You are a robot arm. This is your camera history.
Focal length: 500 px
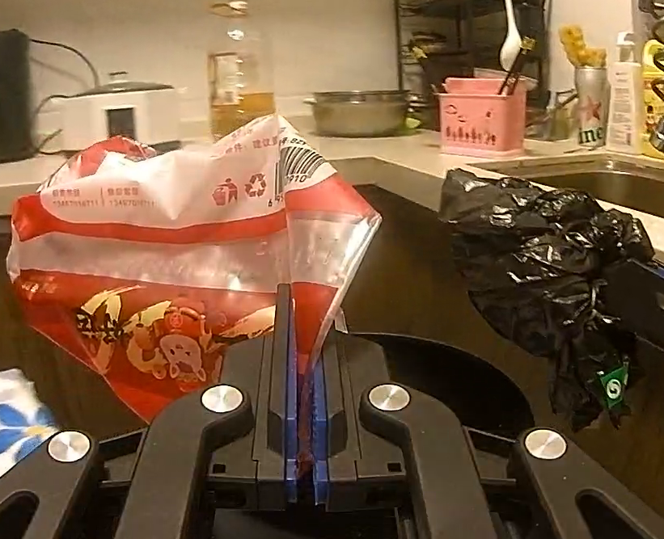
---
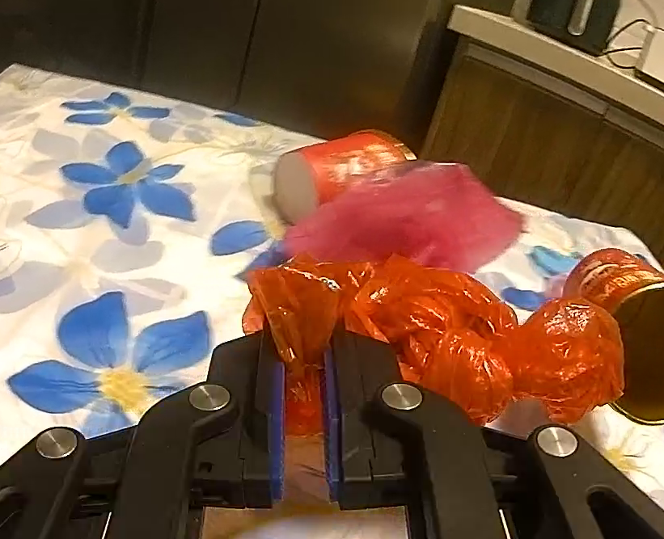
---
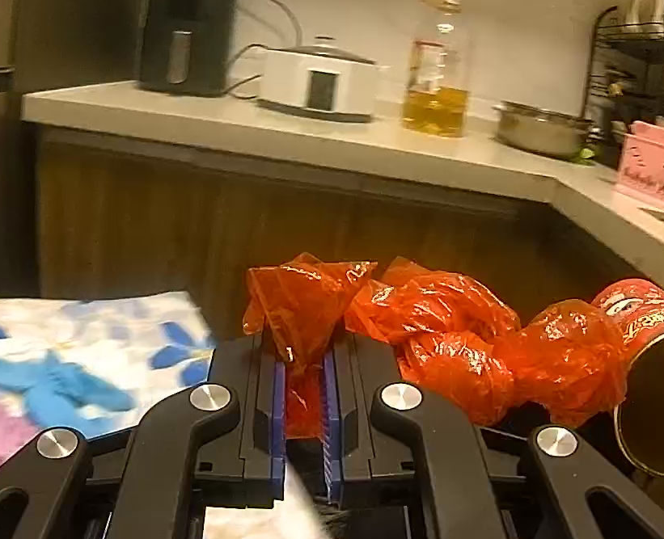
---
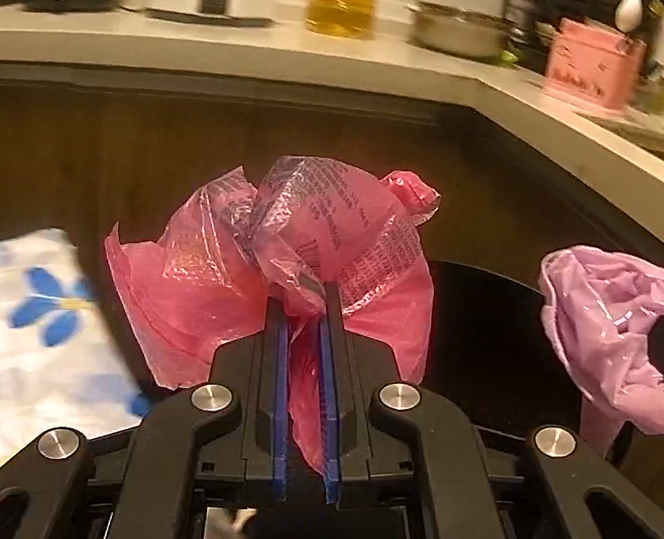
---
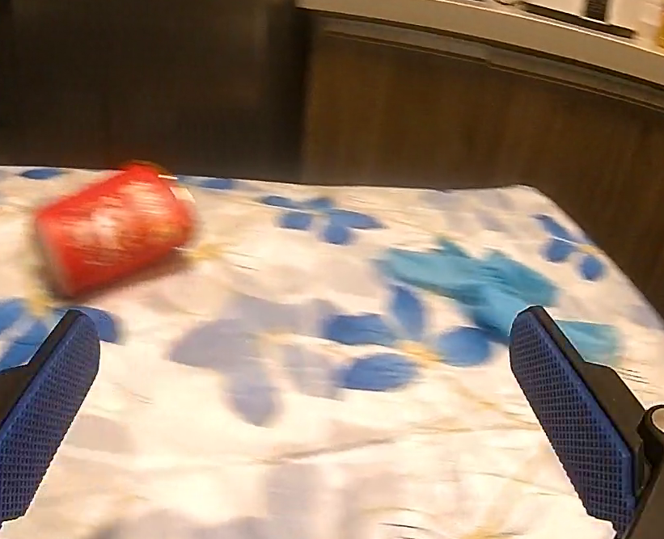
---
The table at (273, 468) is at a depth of 200 mm.
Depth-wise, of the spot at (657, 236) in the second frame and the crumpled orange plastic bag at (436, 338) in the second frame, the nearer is the crumpled orange plastic bag at (436, 338) in the second frame.
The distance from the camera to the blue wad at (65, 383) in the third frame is 336 mm.
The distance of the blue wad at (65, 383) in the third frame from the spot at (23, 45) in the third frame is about 686 mm.
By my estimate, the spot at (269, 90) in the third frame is 1020 mm from the camera.
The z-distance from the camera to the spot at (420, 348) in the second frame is 123 mm.
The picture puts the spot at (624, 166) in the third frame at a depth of 795 mm.
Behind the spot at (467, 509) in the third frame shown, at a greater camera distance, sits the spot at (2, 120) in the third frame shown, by 641 mm.
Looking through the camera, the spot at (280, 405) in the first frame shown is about 84 mm away.
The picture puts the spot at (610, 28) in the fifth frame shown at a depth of 805 mm.
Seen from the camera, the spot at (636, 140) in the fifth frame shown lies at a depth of 707 mm.
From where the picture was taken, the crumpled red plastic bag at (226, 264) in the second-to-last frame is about 142 mm away.
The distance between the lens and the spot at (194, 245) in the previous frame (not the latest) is 145 mm.
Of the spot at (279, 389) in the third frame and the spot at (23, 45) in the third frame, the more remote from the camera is the spot at (23, 45) in the third frame.
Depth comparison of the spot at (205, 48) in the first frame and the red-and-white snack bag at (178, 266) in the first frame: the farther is the spot at (205, 48) in the first frame.
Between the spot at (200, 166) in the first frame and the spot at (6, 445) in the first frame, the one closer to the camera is the spot at (200, 166) in the first frame.
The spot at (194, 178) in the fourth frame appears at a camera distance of 758 mm.
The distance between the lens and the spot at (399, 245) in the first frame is 822 mm.
